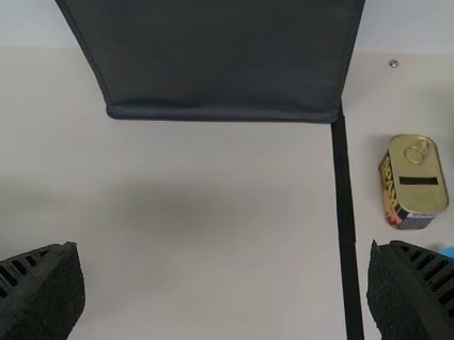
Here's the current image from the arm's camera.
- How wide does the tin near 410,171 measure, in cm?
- 6.3 centimeters, roughly.
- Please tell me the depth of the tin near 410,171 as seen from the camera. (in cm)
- I'd estimate 46.2 centimeters.
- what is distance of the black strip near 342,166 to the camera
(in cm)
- Depth: 51.8 centimeters.
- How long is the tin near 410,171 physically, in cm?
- About 10.9 centimeters.
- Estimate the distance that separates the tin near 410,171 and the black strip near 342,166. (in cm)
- 8.6 centimeters or so.
